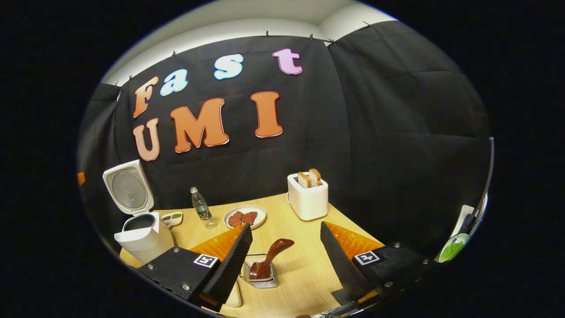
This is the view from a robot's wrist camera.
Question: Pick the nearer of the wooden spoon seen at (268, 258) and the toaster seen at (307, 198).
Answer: wooden spoon

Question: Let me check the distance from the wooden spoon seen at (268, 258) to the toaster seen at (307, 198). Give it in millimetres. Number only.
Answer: 301

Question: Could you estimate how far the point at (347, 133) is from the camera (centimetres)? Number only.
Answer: 92.0

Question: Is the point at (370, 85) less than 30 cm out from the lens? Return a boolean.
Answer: False

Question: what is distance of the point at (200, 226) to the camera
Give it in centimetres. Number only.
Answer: 53.4

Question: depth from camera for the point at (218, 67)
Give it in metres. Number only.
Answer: 0.629

